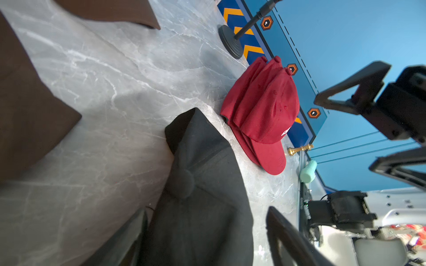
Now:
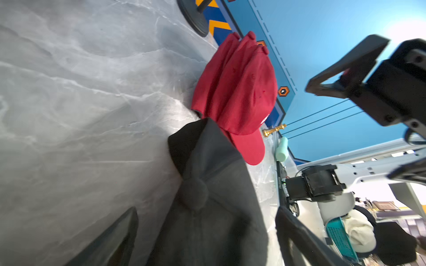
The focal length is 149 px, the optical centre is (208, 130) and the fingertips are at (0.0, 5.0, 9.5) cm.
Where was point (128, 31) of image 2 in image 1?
[181, 53]
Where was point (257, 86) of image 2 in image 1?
[279, 101]
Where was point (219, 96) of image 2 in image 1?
[244, 106]
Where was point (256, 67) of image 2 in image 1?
[278, 84]
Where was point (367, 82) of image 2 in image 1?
[377, 102]
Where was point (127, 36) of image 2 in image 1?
[180, 57]
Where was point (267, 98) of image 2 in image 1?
[288, 113]
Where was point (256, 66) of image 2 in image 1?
[279, 83]
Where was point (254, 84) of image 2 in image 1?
[275, 99]
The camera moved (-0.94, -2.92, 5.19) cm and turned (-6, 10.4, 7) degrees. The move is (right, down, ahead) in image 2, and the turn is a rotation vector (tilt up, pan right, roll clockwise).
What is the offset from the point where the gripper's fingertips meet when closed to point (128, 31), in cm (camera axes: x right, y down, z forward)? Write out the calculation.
Same point in image 1: (181, 53)
Lens distortion: small
Corrected for the turn = (181, 53) rotated by (6, -10.4, -7) degrees = (137, 33)
Disparity in x = 137 - 128 = 9 px, too small to triangulate
Estimated depth: about 22.0 cm
Right of the camera: about -11.7 cm
Down from the camera: about -13.7 cm
Offset = (right, down, depth) - fingertips = (-11.7, -13.7, 22.0) - (0.0, 5.0, 9.5) = (-11.7, -18.7, 12.5) cm
Would the fingertips close on that exact spot? no
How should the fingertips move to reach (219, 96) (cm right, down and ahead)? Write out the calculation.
Same point in image 1: (244, 106)
Lens distortion: small
Corrected for the turn = (244, 106) rotated by (6, -10.4, -7) degrees = (213, 88)
Disparity in y = 88 - 96 = -8 px, too small to triangulate
Estimated depth: about 25.9 cm
Right of the camera: about 2.0 cm
Down from the camera: about -5.6 cm
Offset = (right, down, depth) - fingertips = (2.0, -5.6, 25.9) - (0.0, 5.0, 9.5) = (2.0, -10.6, 16.4) cm
Would the fingertips close on that exact spot? no
